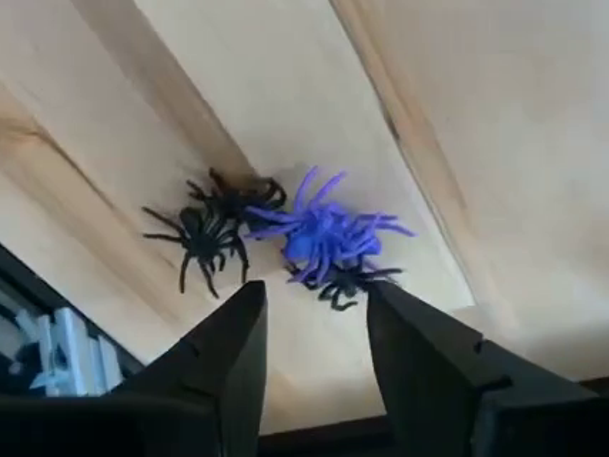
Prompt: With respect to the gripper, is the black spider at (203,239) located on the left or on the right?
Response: Left

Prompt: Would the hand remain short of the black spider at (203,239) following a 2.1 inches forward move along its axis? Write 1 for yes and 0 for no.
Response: 0

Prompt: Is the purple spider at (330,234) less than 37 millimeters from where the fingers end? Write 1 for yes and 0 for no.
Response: 1

